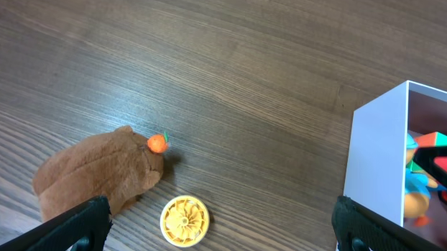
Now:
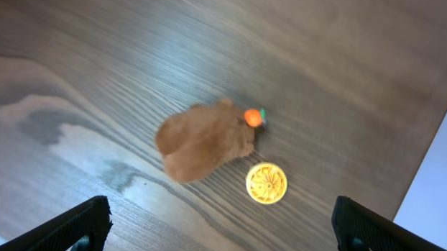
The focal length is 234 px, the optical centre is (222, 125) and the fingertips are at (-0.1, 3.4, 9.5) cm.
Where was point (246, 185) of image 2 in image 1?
[161, 226]
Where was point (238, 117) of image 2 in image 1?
[138, 143]
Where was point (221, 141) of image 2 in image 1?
[112, 167]
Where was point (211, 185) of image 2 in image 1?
[122, 238]
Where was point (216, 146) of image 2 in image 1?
[104, 173]
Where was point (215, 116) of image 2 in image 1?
[105, 141]
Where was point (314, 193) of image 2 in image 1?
[246, 225]
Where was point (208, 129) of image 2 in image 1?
[93, 153]
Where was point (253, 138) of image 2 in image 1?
[159, 166]
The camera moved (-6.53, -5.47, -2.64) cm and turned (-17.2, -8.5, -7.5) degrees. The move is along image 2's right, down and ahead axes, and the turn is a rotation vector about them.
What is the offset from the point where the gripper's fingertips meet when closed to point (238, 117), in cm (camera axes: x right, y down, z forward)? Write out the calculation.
Match in image 1: (138, 143)
Lens distortion: small
With the camera's turn undone = (138, 143) rotated by (17.2, 8.5, 7.5) degrees = (177, 64)
Shift in x = 177 - 238 = -61 px
Pixels from centre = 177 - 222 = -45 px
Depth = (focal length * move right - pixels from centre * move ahead) / shift = (234 * (-6.53) - (-45) * (-2.64)) / (-61) = (-1528.02 - 118.8) / (-61) = -1646.82 / (-61) = 27.0 cm
Right of the camera = (x - centre x) * depth / focal length = (238 - 222) * 27.0 / 234 = 1.8 cm
Down from the camera = (y - centre y) * depth / focal length = (117 - 125) * 27.0 / 234 = -0.9 cm
From the fingertips = (right, down, depth) - fingertips = (1.8, -0.9, 27.0) - (-0.1, 3.4, 9.5) = (1.9, -4.3, 17.5) cm
Between the fingers? no
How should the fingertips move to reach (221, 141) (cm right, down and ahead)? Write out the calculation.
Match in image 1: (112, 167)
Lens distortion: small
With the camera's turn undone = (112, 167) rotated by (17.2, 8.5, 7.5) degrees = (152, 84)
Shift in x = 152 - 221 = -69 px
Pixels from centre = 152 - 222 = -70 px
Depth = (focal length * move right - pixels from centre * move ahead) / shift = (234 * (-6.53) - (-70) * (-2.64)) / (-69) = (-1528.02 - 184.8) / (-69) = -1712.82 / (-69) = 24.8 cm
Right of the camera = (x - centre x) * depth / focal length = (221 - 222) * 24.8 / 234 = -0.1 cm
Down from the camera = (y - centre y) * depth / focal length = (141 - 125) * 24.8 / 234 = 1.7 cm
From the fingertips = (right, down, depth) - fingertips = (-0.1, 1.7, 24.8) - (-0.1, 3.4, 9.5) = (0.0, -1.7, 15.3) cm
Between the fingers? no
